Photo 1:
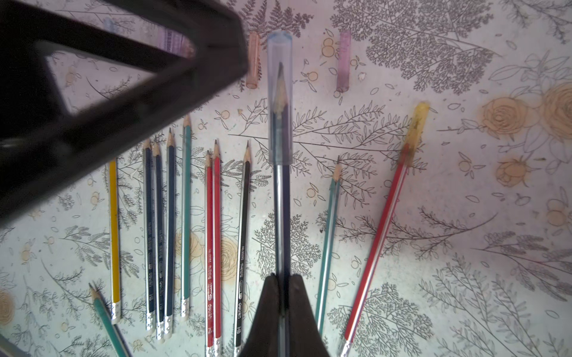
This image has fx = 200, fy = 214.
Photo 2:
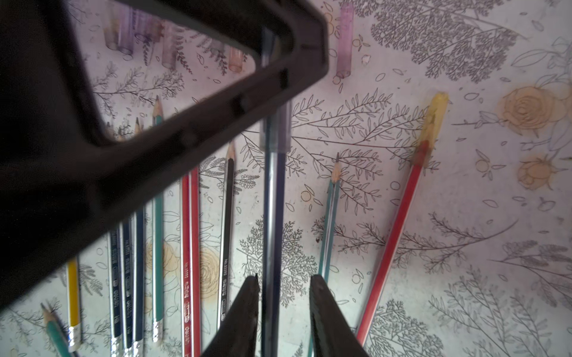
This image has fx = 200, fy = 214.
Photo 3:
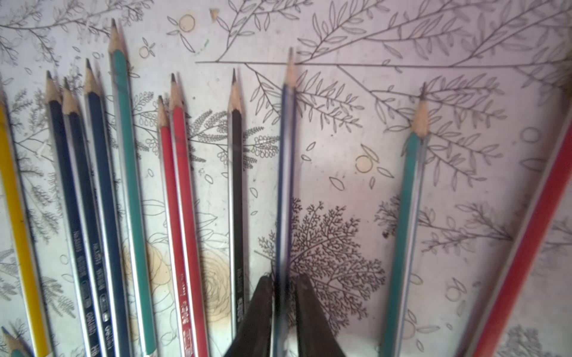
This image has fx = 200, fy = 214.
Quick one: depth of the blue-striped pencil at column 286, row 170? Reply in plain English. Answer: The camera is separated from the blue-striped pencil at column 286, row 170 by 0.093 metres.
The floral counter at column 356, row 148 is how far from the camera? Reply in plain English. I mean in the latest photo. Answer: The distance from the camera to the floral counter at column 356, row 148 comes out to 0.090 metres.
